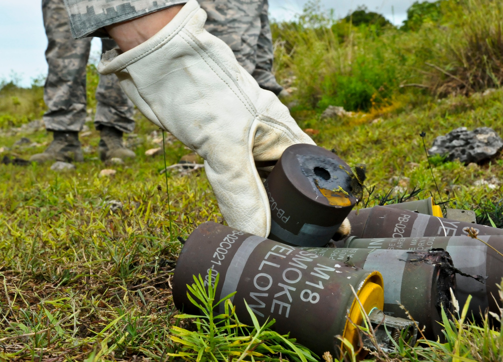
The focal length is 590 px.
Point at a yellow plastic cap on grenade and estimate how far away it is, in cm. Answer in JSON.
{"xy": [368, 303], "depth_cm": 37.7}
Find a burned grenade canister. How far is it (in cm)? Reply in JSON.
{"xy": [278, 285], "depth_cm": 38.2}
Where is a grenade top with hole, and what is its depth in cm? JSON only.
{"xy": [309, 195], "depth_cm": 42.4}
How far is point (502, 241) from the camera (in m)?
0.405
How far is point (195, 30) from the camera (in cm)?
44.2
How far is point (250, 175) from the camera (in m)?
0.452
